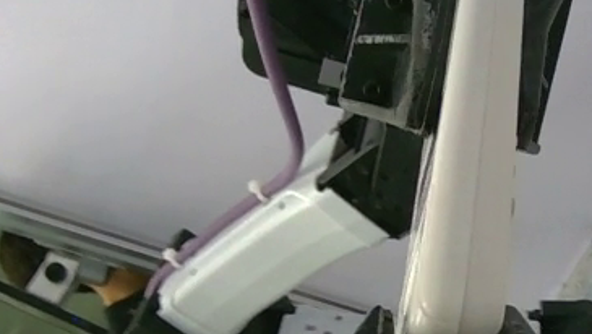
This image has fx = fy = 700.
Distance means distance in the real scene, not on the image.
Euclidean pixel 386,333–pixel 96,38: 69.3 cm
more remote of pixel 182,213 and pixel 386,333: pixel 182,213
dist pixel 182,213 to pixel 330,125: 20.8 cm
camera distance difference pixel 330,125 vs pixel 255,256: 32.3 cm
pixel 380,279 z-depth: 84.9 cm
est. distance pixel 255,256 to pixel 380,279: 43.3 cm
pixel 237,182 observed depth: 81.8 cm
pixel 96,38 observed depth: 76.6 cm
